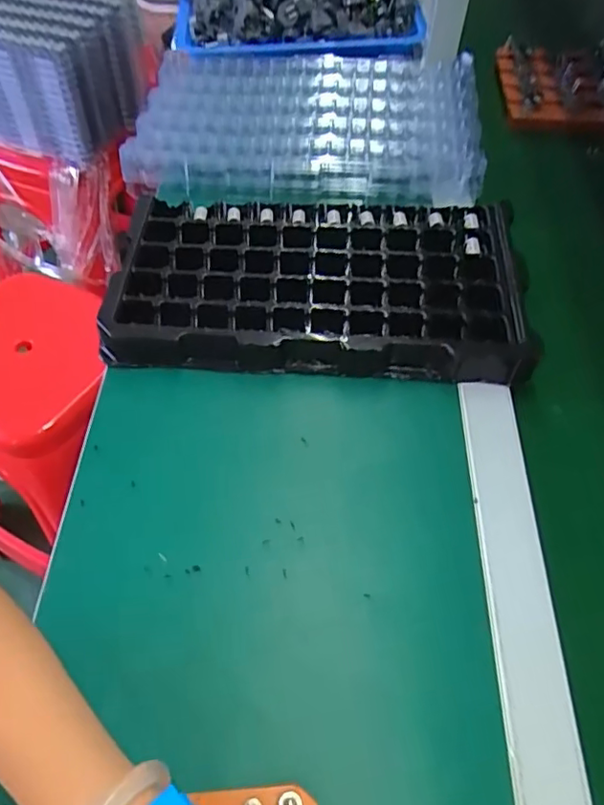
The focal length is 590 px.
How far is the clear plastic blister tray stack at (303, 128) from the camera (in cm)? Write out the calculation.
Opposite edges: (122, 144), (481, 142)
True size ≈ 40.5 cm
Size in the image = √((481 - 122)² + (144 - 142)²) = 359 px
Depth = focal length × true size / size in the image = 590 × 40.5 / 359 = 66.6 cm
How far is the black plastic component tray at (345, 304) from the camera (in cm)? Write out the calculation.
Opposite edges: (98, 312), (532, 334)
True size ≈ 39.2 cm
Size in the image = √((532 - 98)² + (334 - 312)²) = 435 px
Depth = focal length × true size / size in the image = 590 × 39.2 / 435 = 53.2 cm
